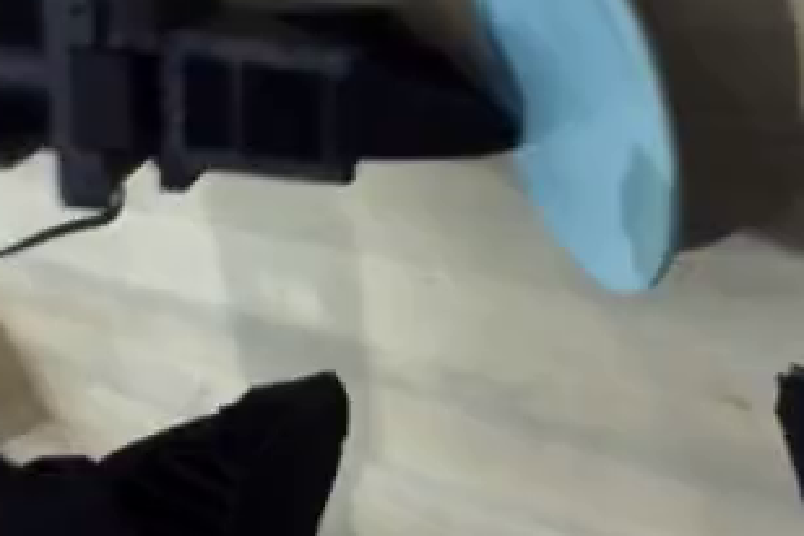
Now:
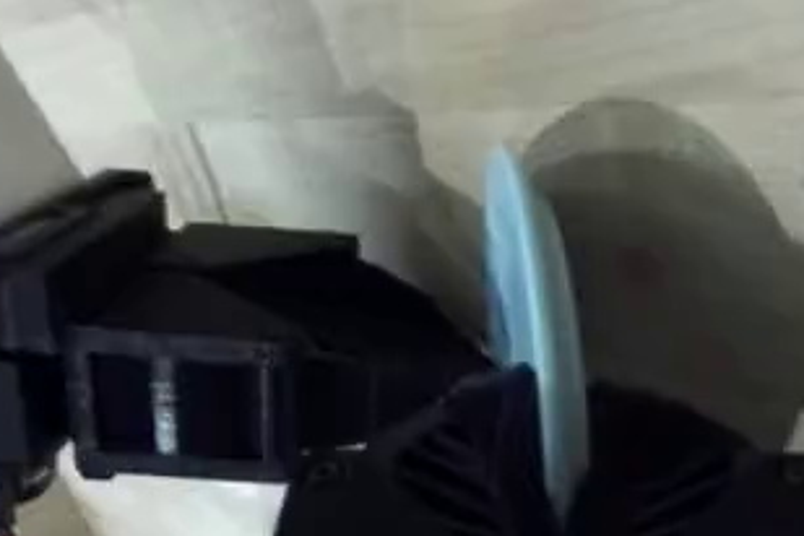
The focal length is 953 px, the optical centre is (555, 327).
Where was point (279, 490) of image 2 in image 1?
[250, 291]
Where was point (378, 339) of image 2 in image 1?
[392, 72]
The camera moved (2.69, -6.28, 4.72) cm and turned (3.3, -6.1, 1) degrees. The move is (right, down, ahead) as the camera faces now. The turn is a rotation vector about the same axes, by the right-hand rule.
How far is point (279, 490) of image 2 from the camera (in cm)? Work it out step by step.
Match in image 1: (250, 291)
Lens distortion: small
Without the rotation = (250, 291) rotated by (-3.3, 6.1, -1) degrees = (359, 351)
Shift in y = 351 − 490 = -139 px
Pixels from centre = 351 − 327 = 24 px
Depth = (focal length × move down − pixels from centre × move ahead) / shift = (953 × (-6.28) − 24 × 4.72) / (-139) = (-5984.84 − 113.28) / (-139) = -6098.12 / (-139) = 43.9 cm
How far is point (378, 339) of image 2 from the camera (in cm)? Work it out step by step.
Match in image 1: (392, 72)
Lens distortion: small
Without the rotation = (392, 72) rotated by (-3.3, 6.1, -1) degrees = (493, 135)
Shift in y = 135 − 339 = -204 px
Pixels from centre = 135 − 327 = -192 px
Depth = (focal length × move down − pixels from centre × move ahead) / shift = (953 × (-6.28) − (-192) × 4.72) / (-204) = (-5984.84 − (-906.24)) / (-204) = -5078.6 / (-204) = 24.9 cm
